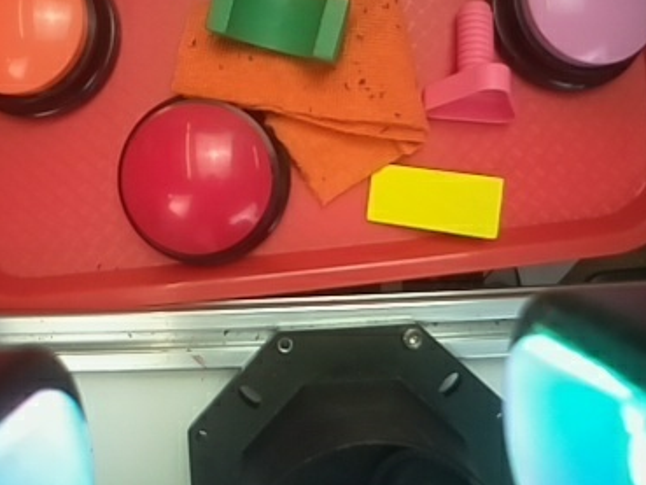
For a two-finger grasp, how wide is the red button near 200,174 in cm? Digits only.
8.0
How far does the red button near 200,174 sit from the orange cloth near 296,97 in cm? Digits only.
6.0
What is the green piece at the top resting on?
The green piece is resting on an orange cloth.
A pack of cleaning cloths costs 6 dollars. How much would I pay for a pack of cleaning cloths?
A pack of cleaning cloths costs 6 dollars.
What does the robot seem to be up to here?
Possibly picking objects from a tray
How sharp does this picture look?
Slightly soft, but objects are clear
